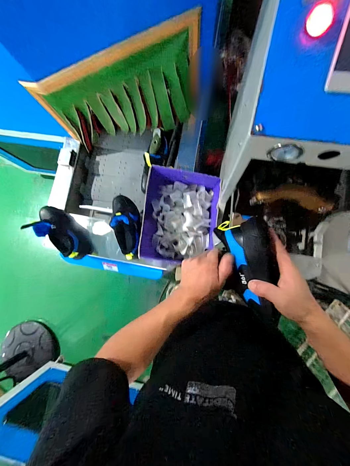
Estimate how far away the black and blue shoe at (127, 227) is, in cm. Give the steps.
Opposite edges: (129, 198), (122, 253)
Physical size across the line of sight ≈ 20.7 cm
Apparent size = √((129 − 122)² + (253 − 198)²) = 55 px
Focal length ≈ 200 px
Distance from the camera = focal length × physical size ÷ apparent size = 200 × 20.7 ÷ 55 = 75.3 cm
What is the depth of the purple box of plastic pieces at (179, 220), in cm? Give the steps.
Opposite edges: (185, 170), (174, 263)
Physical size across the line of sight ≈ 34.6 cm
Apparent size = √((185 − 174)² + (263 − 170)²) = 94 px
Distance from the camera = focal length × physical size ÷ apparent size = 200 × 34.6 ÷ 94 = 73.6 cm
